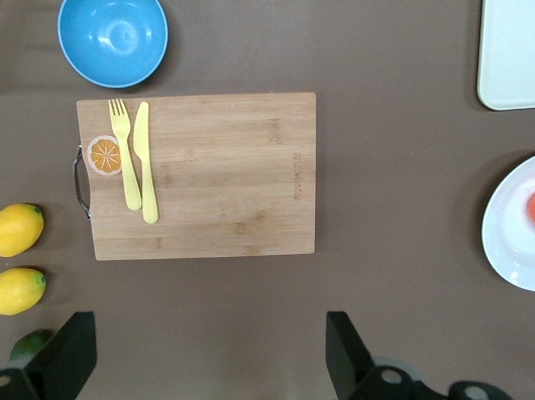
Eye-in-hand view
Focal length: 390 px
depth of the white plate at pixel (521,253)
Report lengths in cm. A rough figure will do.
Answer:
Approximately 60 centimetres
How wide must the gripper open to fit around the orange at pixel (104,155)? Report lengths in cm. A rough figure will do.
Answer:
Approximately 5 centimetres
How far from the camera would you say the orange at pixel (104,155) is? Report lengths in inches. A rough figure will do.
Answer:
Approximately 21 inches
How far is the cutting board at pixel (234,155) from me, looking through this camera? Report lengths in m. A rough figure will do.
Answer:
Approximately 0.55 metres
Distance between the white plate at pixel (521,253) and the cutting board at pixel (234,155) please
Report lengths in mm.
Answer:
Approximately 468 millimetres
